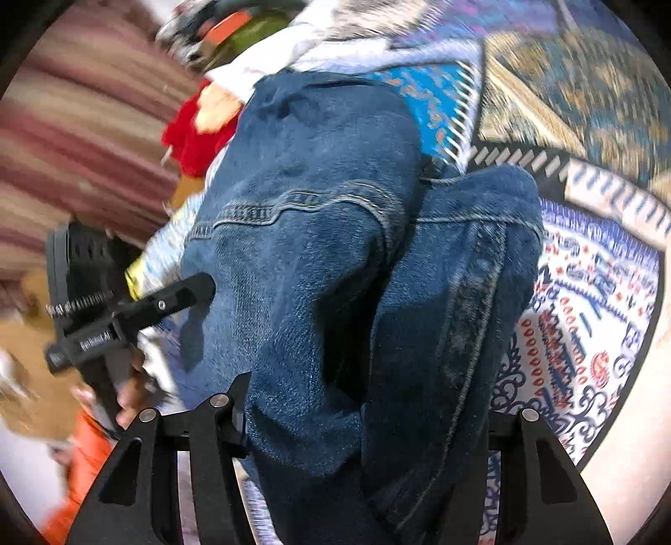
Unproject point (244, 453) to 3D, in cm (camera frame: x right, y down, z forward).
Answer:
(-3.0, 5.4, 6.4)

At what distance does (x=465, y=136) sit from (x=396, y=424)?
202mm

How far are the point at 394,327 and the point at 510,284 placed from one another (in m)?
0.044

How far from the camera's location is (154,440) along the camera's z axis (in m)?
0.051

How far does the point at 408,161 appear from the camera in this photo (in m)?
0.099

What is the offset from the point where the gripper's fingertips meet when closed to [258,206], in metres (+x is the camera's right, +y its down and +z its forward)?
(-0.046, -0.080, 0.008)

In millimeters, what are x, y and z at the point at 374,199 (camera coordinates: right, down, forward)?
(13, -29, 86)

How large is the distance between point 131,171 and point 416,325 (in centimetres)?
171.0

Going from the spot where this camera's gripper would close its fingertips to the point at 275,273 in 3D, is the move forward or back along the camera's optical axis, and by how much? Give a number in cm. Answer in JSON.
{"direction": "back", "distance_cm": 2.0}

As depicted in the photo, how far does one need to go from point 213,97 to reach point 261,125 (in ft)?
1.199

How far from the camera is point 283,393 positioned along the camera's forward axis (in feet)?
0.262

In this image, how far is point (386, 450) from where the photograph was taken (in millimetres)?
76

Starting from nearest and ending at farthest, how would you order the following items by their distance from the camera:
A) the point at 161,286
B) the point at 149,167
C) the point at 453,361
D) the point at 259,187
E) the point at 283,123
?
the point at 453,361 → the point at 259,187 → the point at 283,123 → the point at 161,286 → the point at 149,167

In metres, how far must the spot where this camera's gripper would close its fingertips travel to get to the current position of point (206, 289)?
0.101

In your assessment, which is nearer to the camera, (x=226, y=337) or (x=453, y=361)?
(x=453, y=361)

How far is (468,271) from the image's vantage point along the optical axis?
7.8 cm

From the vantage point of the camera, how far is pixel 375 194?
0.087m

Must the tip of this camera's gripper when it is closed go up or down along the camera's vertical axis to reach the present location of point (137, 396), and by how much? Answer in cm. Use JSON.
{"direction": "down", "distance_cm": 7.2}

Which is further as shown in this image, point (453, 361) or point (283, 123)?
point (283, 123)

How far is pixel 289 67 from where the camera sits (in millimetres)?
340

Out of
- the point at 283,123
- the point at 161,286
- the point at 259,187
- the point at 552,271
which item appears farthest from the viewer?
the point at 161,286

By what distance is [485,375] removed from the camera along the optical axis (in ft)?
0.233

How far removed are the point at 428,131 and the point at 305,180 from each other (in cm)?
13.8

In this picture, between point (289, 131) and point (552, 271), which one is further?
point (289, 131)

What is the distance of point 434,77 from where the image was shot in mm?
177

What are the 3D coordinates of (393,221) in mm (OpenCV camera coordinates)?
(18, -20, 83)
